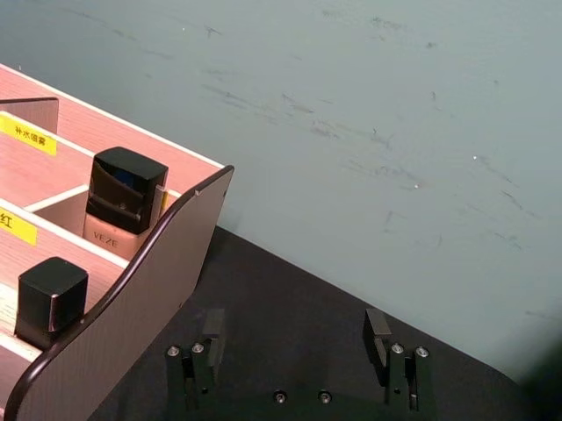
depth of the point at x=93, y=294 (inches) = 8
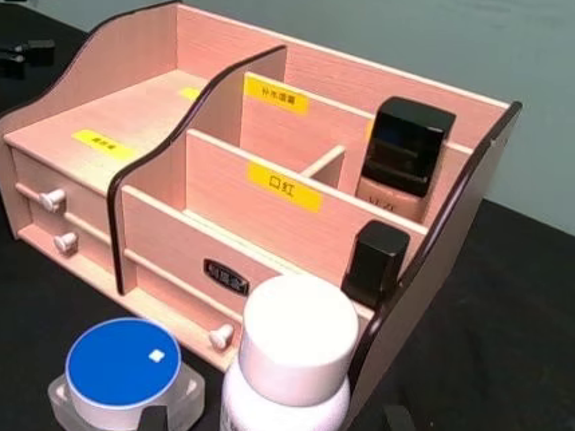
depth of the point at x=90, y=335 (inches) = 10
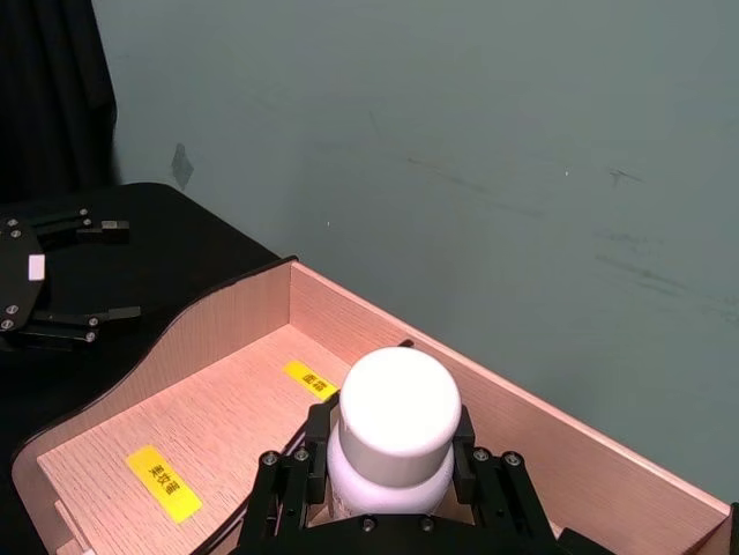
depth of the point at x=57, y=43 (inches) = 29
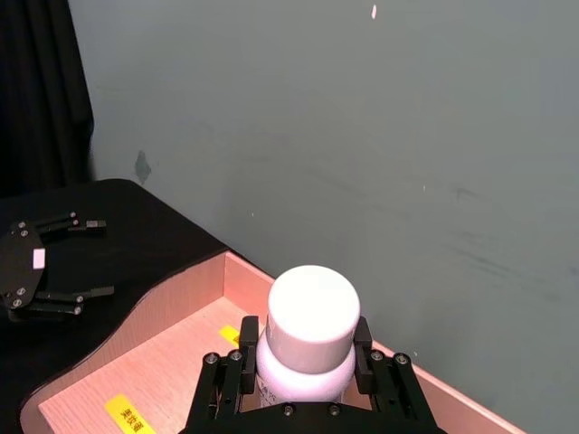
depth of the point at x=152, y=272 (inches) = 21
